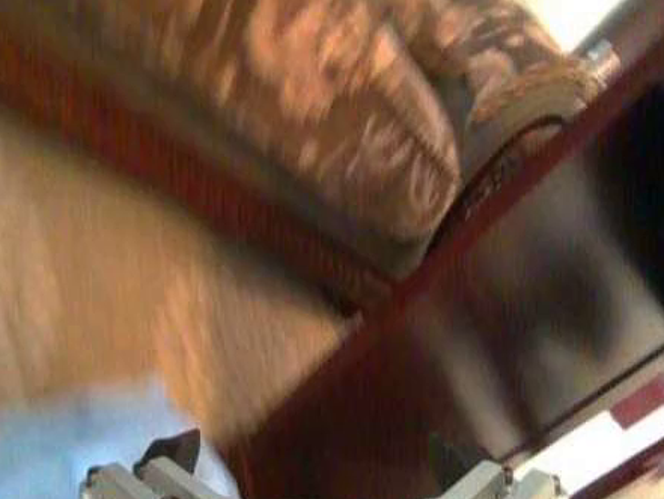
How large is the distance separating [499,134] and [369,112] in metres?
0.453

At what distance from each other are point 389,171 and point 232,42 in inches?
14.99

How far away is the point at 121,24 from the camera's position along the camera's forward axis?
2.110 ft

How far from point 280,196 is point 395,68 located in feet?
0.964

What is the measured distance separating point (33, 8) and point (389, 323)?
0.528 meters

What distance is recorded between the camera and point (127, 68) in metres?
0.686

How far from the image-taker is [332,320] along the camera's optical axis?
4.250ft

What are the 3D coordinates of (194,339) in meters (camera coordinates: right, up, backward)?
(-0.233, -0.115, -0.811)

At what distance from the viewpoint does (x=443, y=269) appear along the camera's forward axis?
590 millimetres

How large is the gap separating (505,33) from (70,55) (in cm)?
94.5

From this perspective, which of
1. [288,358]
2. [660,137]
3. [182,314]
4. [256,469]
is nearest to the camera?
[660,137]

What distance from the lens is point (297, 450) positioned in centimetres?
67.3

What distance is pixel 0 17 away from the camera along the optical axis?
575mm

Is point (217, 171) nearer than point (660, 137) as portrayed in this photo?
No

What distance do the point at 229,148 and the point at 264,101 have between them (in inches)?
7.08

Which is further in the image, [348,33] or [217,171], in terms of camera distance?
[217,171]

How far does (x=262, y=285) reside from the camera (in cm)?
107.9

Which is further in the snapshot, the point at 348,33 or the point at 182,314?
the point at 182,314

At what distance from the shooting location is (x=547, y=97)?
1130 mm

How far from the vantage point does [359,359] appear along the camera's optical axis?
24.40 inches

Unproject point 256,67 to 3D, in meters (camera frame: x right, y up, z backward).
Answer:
(-0.102, 0.182, -0.660)

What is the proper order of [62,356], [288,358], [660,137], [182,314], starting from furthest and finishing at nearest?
[288,358], [182,314], [62,356], [660,137]

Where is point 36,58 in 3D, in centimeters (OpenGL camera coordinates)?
(-38.6, 18.8, -61.9)
